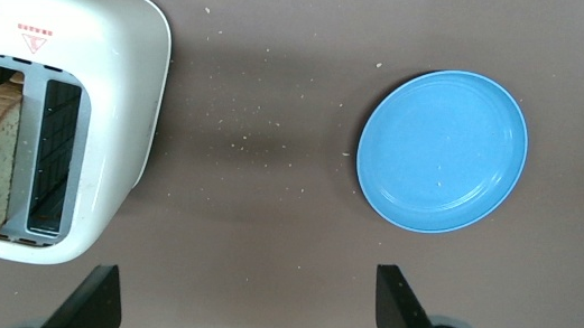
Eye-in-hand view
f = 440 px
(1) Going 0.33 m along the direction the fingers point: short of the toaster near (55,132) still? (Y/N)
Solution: N.
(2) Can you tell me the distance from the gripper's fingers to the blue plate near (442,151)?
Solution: About 0.405 m.
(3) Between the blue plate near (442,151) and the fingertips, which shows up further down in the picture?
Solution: The fingertips.
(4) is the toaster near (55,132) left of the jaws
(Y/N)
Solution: Y.
